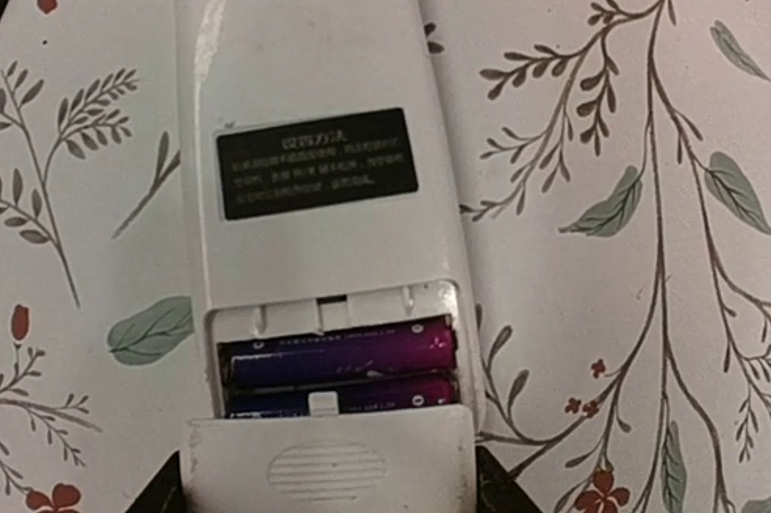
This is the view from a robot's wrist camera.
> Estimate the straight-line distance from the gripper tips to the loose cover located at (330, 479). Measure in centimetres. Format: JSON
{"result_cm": 1.6}
